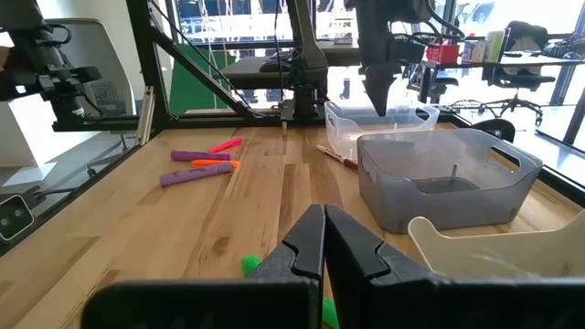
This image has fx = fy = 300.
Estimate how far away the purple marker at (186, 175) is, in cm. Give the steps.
Physical size ~ 11.9 cm
Edge pixels: (160, 181), (233, 165)
Size in pixels = sqrt((233 - 160)**2 + (181 - 165)**2) = 75 px
Depth = focal length * physical size / size in pixels = 300 * 11.9 / 75 = 47.6 cm
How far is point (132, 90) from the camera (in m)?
2.086
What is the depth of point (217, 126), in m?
0.753
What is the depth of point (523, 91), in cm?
341.2
